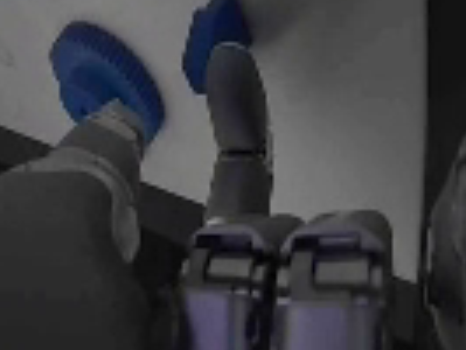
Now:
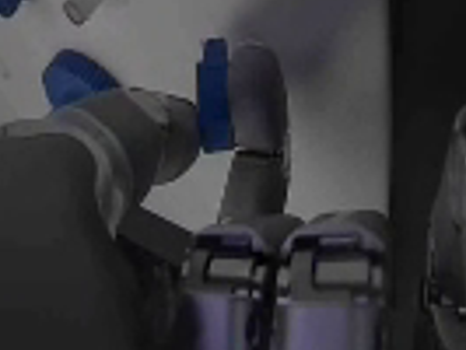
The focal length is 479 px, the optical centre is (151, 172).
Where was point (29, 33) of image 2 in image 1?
[34, 10]
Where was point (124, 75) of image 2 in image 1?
[136, 42]
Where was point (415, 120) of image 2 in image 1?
[451, 55]
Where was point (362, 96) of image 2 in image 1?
[397, 30]
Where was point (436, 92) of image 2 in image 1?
out of view
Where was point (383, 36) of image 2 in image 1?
out of view
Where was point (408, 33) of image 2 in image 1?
out of view
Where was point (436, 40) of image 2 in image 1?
out of view
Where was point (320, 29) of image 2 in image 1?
out of view
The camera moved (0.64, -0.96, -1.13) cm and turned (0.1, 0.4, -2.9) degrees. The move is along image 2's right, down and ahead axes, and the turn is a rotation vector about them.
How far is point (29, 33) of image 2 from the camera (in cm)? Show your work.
Match in image 1: (34, 10)
Lens distortion: too large to triangulate
Depth by eye: about 24.5 cm
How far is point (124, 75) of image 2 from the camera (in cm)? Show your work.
Match in image 1: (136, 42)
Lens distortion: too large to triangulate
Depth by eye: about 21.0 cm
